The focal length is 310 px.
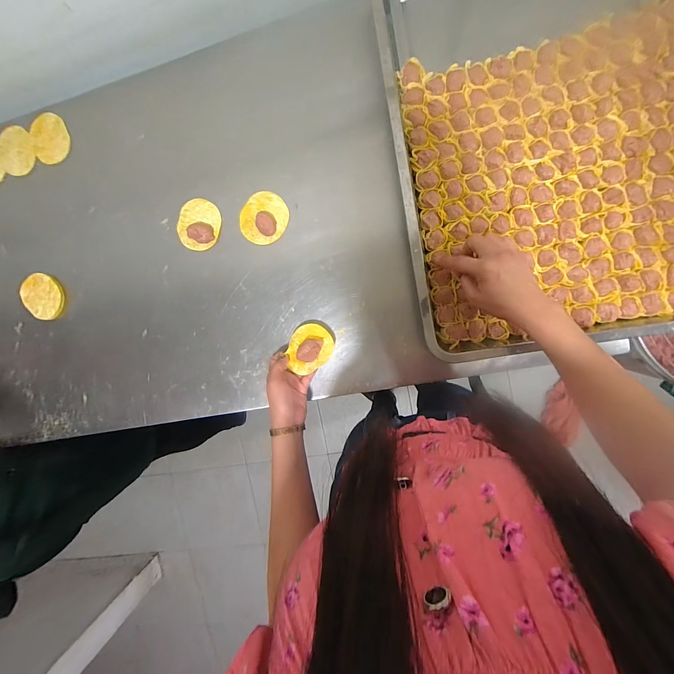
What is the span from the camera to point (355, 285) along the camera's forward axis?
50.2cm

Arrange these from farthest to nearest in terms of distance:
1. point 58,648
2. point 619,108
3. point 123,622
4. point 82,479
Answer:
1. point 123,622
2. point 58,648
3. point 82,479
4. point 619,108

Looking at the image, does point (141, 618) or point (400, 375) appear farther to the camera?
point (141, 618)

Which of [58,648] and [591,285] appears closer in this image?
[591,285]

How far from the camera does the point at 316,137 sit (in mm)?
507

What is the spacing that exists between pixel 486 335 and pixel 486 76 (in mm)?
353

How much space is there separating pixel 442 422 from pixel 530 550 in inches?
9.91

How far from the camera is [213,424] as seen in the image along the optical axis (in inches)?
45.89

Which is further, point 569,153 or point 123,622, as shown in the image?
point 123,622

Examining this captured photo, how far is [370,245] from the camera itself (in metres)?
0.49

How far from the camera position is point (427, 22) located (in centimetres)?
65.8

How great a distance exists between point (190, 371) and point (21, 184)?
46.9 cm

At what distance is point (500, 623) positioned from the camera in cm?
15.4

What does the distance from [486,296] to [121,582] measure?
1871mm

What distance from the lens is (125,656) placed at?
1.26 meters

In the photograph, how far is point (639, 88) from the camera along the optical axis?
1.300 ft

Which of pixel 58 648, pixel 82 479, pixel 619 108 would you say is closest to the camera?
pixel 619 108

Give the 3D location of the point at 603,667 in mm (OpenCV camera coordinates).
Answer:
(113, 140, 131)

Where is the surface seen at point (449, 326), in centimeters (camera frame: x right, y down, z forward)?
(16.6, -1.6, 45.7)

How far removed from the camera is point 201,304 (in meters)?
0.54

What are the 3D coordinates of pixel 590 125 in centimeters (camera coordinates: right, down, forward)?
(33.4, -27.8, 40.6)

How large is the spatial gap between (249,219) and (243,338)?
0.664 ft

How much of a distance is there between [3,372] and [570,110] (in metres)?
1.08
